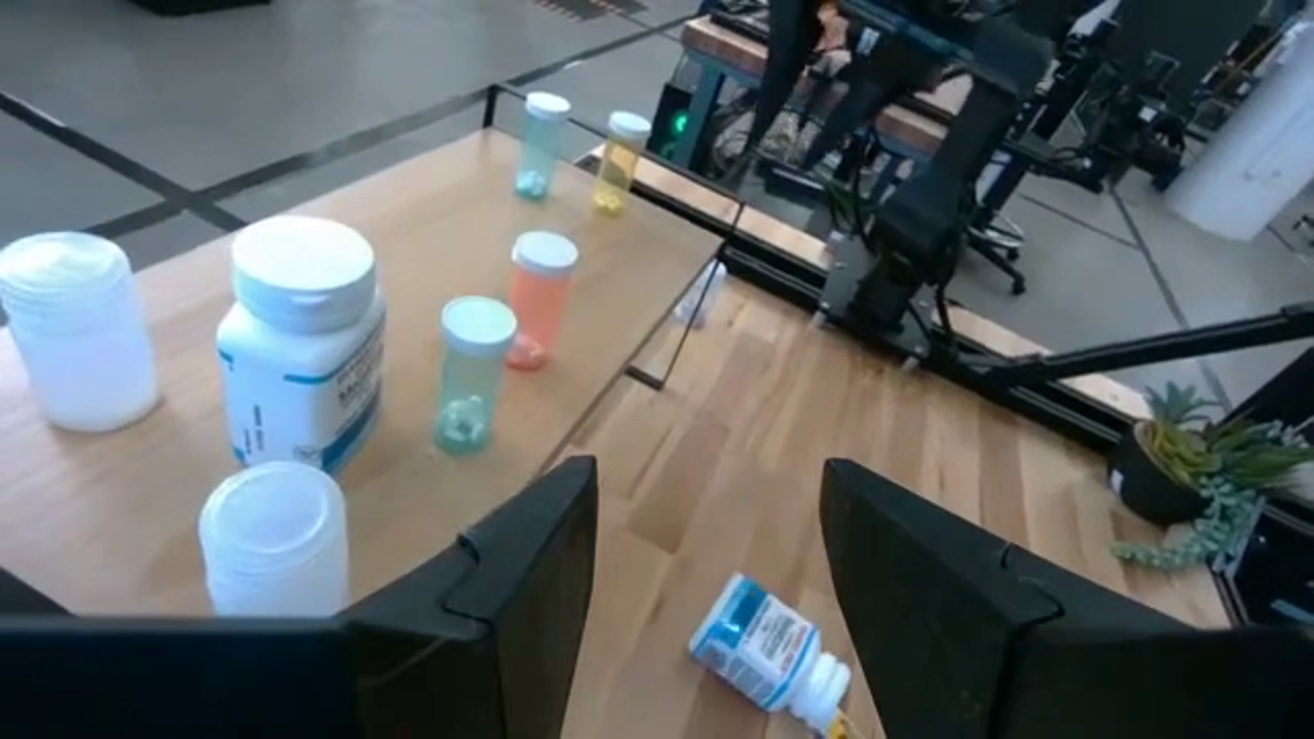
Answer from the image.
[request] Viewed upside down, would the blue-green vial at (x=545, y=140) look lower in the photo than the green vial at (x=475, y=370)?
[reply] yes
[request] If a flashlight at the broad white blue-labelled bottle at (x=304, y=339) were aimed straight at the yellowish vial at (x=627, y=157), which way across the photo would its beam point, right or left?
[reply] right
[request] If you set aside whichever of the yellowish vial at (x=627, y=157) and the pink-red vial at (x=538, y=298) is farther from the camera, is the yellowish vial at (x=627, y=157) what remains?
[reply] no
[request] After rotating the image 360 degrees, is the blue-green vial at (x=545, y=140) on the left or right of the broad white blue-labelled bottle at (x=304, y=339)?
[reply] right
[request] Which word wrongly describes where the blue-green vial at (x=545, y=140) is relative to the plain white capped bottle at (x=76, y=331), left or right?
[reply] left
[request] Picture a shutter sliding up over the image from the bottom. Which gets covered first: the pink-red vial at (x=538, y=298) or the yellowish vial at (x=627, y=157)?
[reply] the pink-red vial
